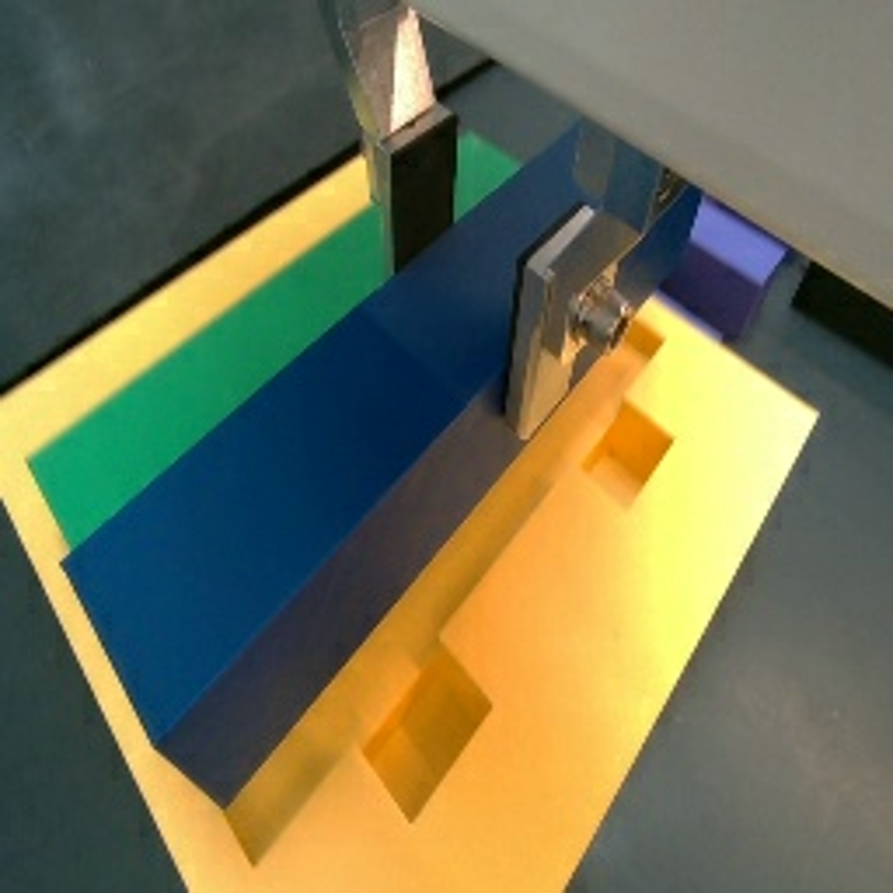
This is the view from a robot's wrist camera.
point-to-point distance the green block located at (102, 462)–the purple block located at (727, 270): 29.6 centimeters
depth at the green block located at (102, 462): 16.2 centimeters
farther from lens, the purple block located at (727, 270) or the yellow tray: the purple block
